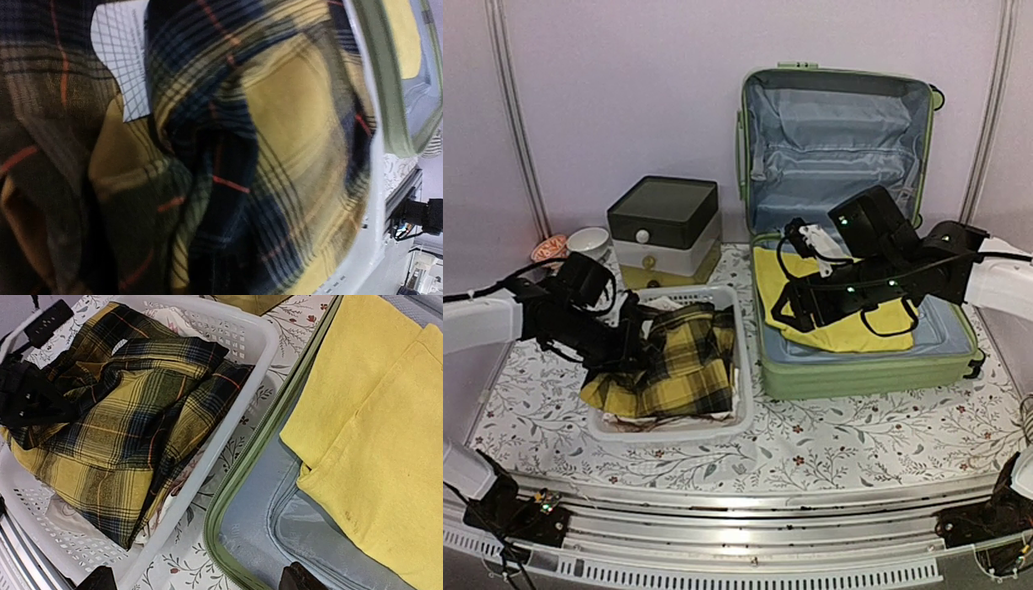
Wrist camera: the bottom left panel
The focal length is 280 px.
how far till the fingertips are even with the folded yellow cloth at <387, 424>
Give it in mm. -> 150 mm
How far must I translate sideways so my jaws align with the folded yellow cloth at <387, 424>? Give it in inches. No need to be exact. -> right: 8 in
